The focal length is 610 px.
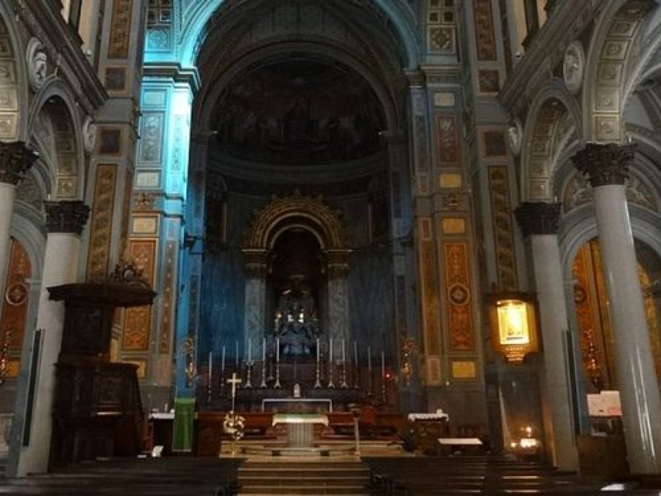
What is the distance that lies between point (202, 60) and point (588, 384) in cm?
1557

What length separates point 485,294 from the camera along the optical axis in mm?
10945

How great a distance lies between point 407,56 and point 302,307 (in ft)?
36.9

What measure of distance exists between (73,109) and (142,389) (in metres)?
6.18

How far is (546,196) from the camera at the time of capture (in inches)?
432

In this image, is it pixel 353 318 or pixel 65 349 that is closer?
pixel 65 349

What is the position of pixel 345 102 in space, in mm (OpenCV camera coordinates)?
(618, -6052, 25392)

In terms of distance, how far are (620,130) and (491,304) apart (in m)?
3.53

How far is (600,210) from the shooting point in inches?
340

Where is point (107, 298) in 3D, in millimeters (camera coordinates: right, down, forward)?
(-3596, 811, 9678)

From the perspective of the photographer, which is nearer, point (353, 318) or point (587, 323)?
point (587, 323)

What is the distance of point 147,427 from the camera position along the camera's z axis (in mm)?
11064

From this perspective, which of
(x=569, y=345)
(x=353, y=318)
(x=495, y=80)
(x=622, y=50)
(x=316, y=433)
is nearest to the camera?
(x=622, y=50)

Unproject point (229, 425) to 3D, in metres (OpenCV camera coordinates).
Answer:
(-1.96, 3.43, 11.72)

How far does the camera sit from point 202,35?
17.9 meters

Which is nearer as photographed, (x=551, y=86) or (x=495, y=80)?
(x=551, y=86)

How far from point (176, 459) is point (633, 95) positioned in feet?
39.6

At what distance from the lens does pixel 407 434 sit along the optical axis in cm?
1240

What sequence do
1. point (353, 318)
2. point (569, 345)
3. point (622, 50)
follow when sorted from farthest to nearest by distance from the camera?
point (353, 318), point (569, 345), point (622, 50)

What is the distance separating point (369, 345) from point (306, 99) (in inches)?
413

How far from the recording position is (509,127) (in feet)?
38.4

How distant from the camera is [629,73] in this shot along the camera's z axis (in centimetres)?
883

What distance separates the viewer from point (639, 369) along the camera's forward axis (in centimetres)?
778
